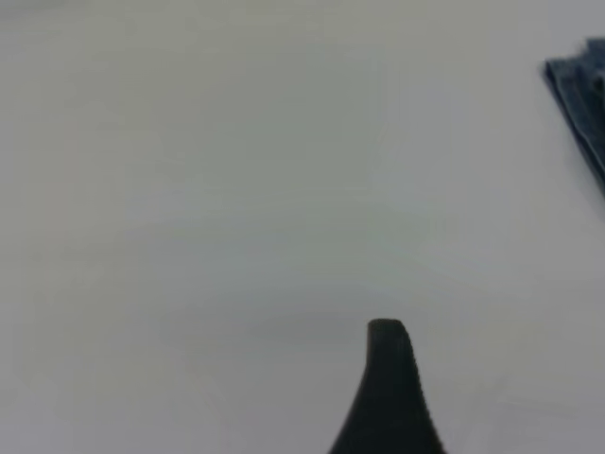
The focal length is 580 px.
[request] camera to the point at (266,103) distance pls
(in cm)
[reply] The camera is 57.9 cm from the point at (266,103).
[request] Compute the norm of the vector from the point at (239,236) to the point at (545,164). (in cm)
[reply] roughly 27.8 cm
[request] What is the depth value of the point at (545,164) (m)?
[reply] Somewhere near 0.518 m.
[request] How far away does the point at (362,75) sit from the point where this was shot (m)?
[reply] About 0.589 m from the camera.
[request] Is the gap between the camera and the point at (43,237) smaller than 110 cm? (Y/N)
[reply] Y
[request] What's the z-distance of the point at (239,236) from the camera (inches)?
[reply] Depth: 19.5 in.
